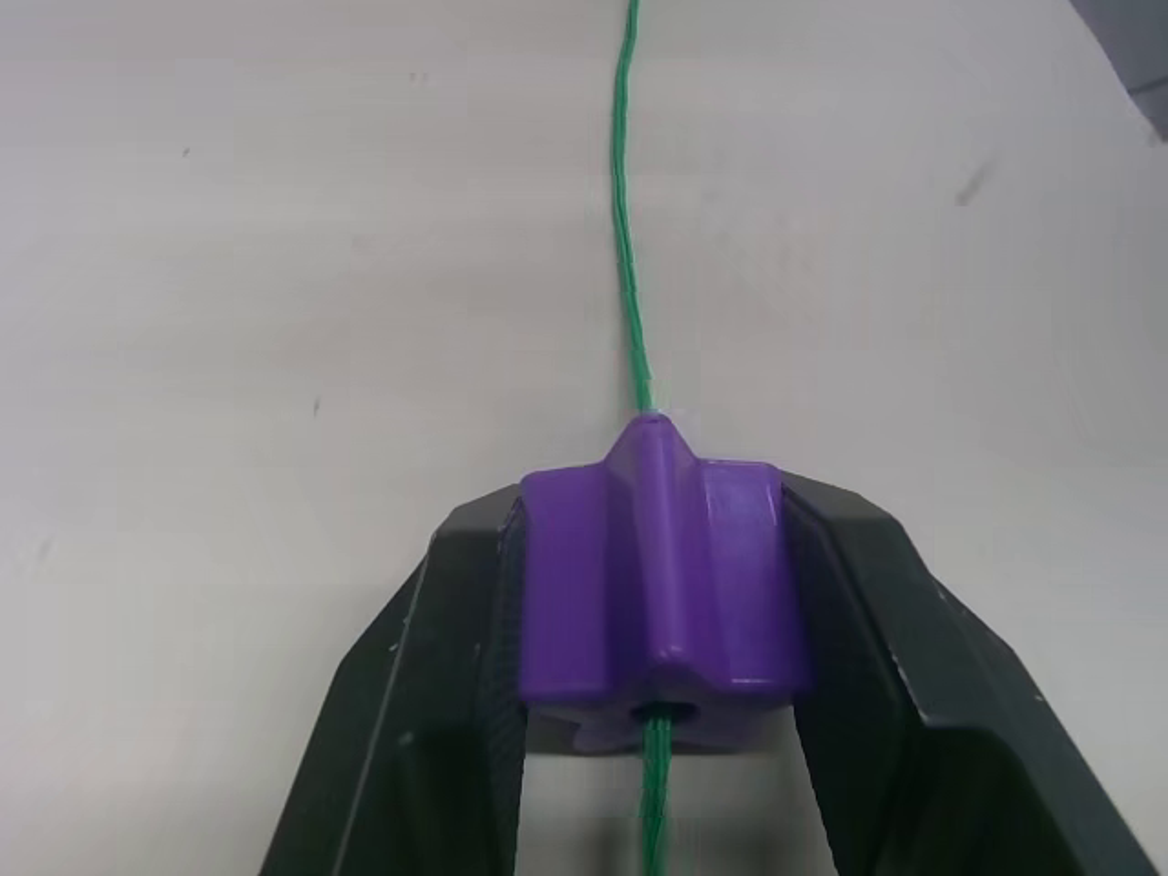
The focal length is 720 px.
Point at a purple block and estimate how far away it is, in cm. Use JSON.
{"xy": [659, 601], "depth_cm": 7.1}
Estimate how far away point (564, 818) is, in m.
0.09
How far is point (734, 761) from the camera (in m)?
0.09
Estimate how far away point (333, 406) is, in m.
0.12
